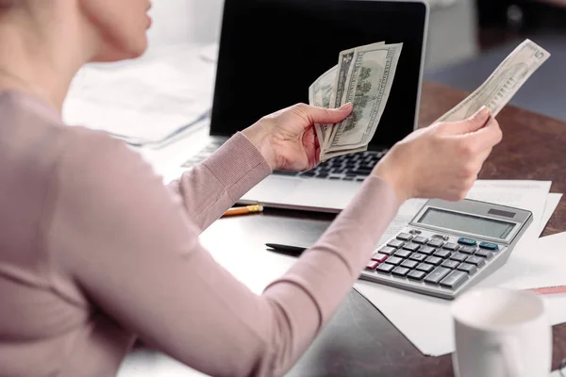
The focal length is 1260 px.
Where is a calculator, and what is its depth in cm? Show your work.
Location: (449, 248)
Edges: (360, 278), (532, 216)
Apparent size = √((532 - 360)² + (278 - 216)²) = 183 px
Physical size ≈ 19.8 cm
Depth = focal length · physical size / apparent size = 1260 · 19.8 / 183 = 136.3 cm
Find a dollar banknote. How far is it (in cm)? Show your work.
Location: (358, 90)
Edges: (325, 159), (379, 41)
Apparent size = √((379 - 325)² + (159 - 41)²) = 130 px
Physical size ≈ 15.0 cm
Depth = focal length · physical size / apparent size = 1260 · 15.0 / 130 = 145.4 cm
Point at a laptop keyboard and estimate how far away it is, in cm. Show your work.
Location: (321, 172)
Edges: (187, 160), (374, 166)
Apparent size = √((374 - 187)² + (166 - 160)²) = 187 px
Physical size ≈ 24.5 cm
Depth = focal length · physical size / apparent size = 1260 · 24.5 / 187 = 165.1 cm
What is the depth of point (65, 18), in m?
1.23
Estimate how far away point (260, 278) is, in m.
1.38
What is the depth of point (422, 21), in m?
1.64
